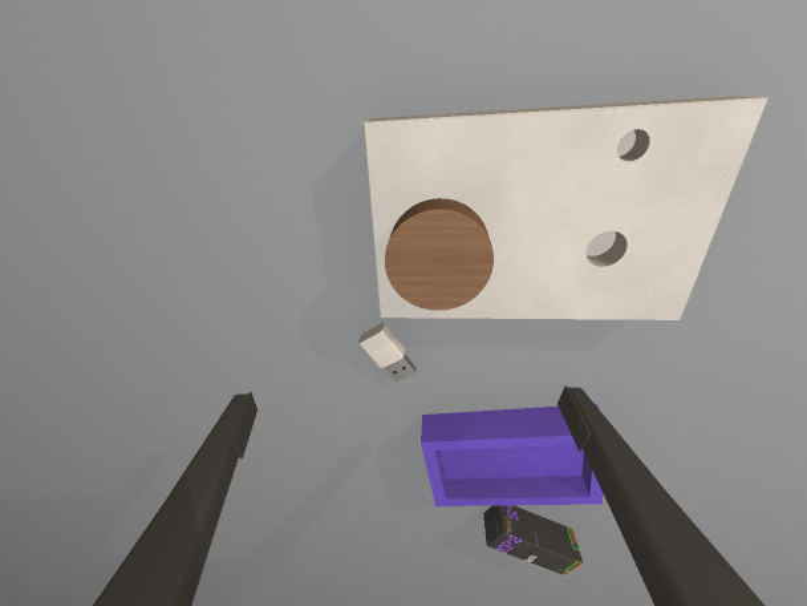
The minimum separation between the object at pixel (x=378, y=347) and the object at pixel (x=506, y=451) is 1.2 in.
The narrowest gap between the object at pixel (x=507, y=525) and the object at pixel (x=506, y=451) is 0.9 in.
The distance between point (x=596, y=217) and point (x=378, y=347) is 4.0 in.
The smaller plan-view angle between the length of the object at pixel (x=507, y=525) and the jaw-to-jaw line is 25 degrees.
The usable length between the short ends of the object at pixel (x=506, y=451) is 3.0 in.
